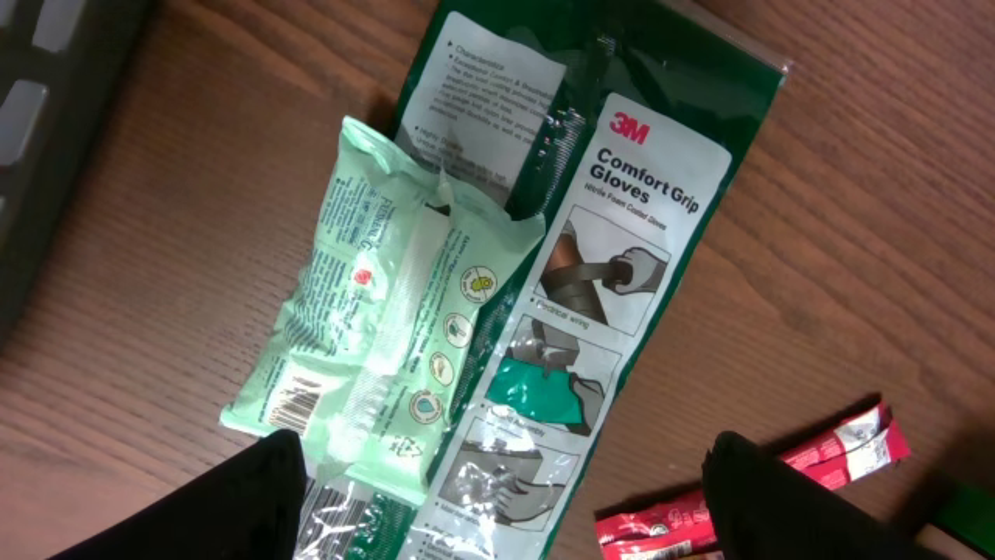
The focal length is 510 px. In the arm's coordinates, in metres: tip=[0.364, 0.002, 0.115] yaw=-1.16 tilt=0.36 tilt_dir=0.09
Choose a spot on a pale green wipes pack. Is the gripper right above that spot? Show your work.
Pale green wipes pack: pixel (420, 251)
Where the gripper would land: (469, 346)
Error right in the picture ≈ -0.017 m
Error up in the picture ≈ 0.034 m
Picture right, in the arm's axes = (cos(yaw), sin(yaw)) = (cos(-1.16), sin(-1.16)) = (0.399, -0.917)
Picture up, in the arm's axes = (-sin(yaw), cos(yaw)) = (0.917, 0.399)
Move = error right * picture right + error up * picture up = -0.017 * (0.399, -0.917) + 0.034 * (0.917, 0.399) = (0.024, 0.029) m
Target = tip + move = (0.364, 0.002) + (0.024, 0.029) = (0.388, 0.031) m
Length of the move = sqrt(0.024^2 + 0.029^2) = 0.038 m
Lined up (within 0.02 m)? 0.038 >= 0.02, so no
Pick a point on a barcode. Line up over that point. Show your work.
Barcode: pixel (299, 395)
Where the gripper would land: (469, 346)
Error right in the picture ≈ -0.062 m
Error up in the picture ≈ -0.021 m
Picture right, in the arm's axes = (cos(yaw), sin(yaw)) = (cos(-1.16), sin(-1.16)) = (0.399, -0.917)
Picture up, in the arm's axes = (-sin(yaw), cos(yaw)) = (0.917, 0.399)
Move = error right * picture right + error up * picture up = -0.062 * (0.399, -0.917) + (-0.021) * (0.917, 0.399) = (-0.044, 0.048) m
Target = tip + move = (0.364, 0.002) + (-0.044, 0.048) = (0.320, 0.050) m
Length of the move = sqrt((-0.044)^2 + 0.048^2) = 0.065 m
Lined up before the move (within 0.02 m)? 0.065 >= 0.02, so no
